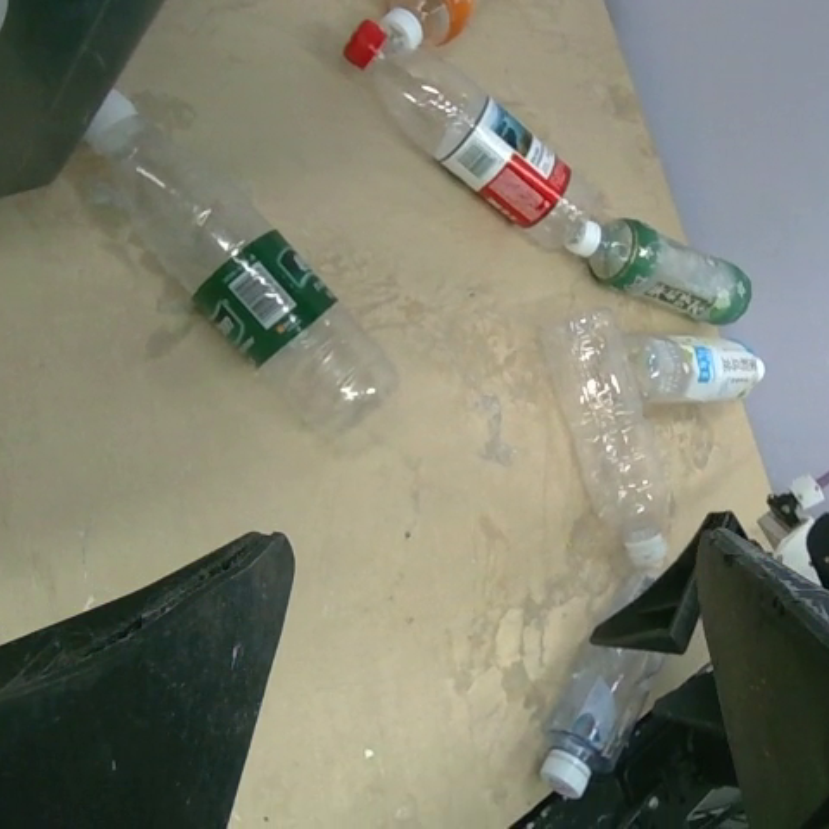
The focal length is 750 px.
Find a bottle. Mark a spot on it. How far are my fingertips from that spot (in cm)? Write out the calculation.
Where the fingertips would meet: at (491, 543), depth ≈ 14.8 cm
Bottle: at (225, 254), depth ≈ 40.9 cm
Ahead = object depth - fingertip depth = 40.9 - 14.8 = 26.1 cm
Right of the fingertips ≈ -16.0 cm
Down from the fingertips ≈ -11.6 cm
Distance = √(ahead² + right² + down²) = √(26.1² + (-16.0)² + (-11.6)²) = 32.7 cm
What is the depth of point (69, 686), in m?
0.076
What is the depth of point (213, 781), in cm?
11.2
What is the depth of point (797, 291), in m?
0.791
